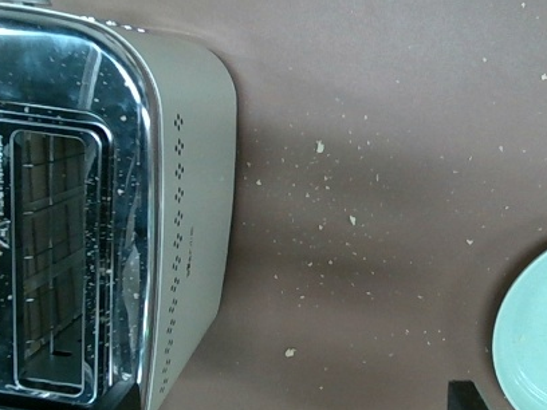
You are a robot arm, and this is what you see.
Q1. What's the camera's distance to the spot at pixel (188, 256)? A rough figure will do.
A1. 0.32 m

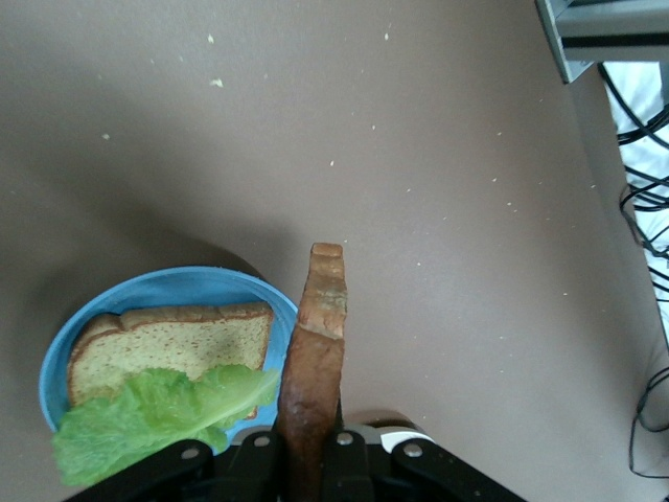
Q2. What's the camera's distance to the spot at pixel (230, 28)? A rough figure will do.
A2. 0.26 m

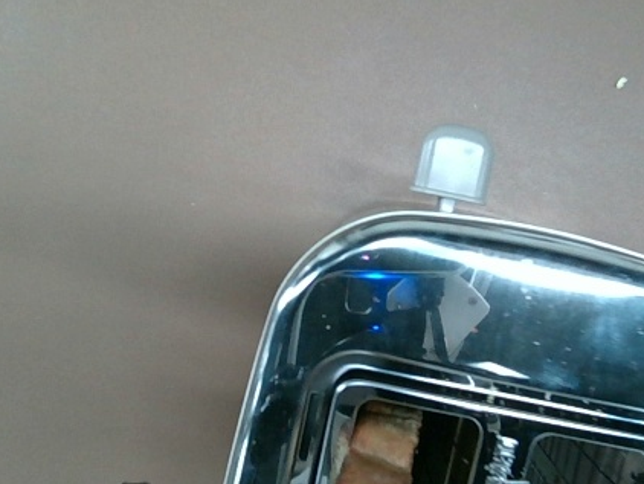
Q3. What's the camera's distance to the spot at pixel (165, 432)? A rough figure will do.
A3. 0.36 m

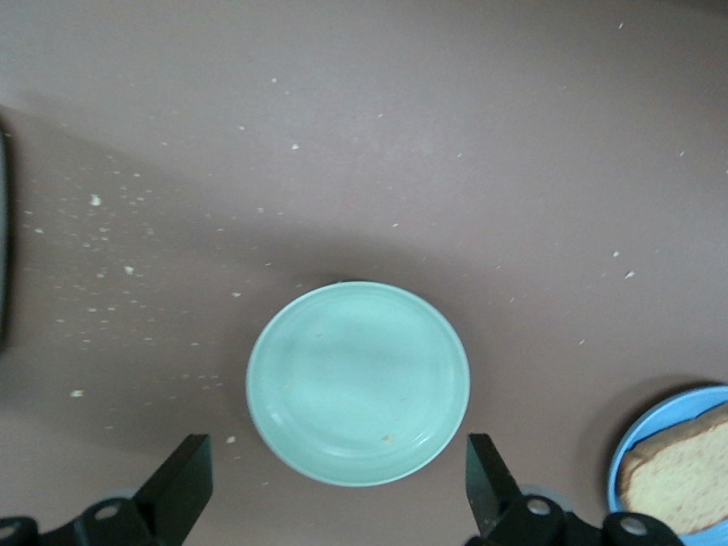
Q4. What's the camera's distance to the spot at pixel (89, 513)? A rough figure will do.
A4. 0.10 m

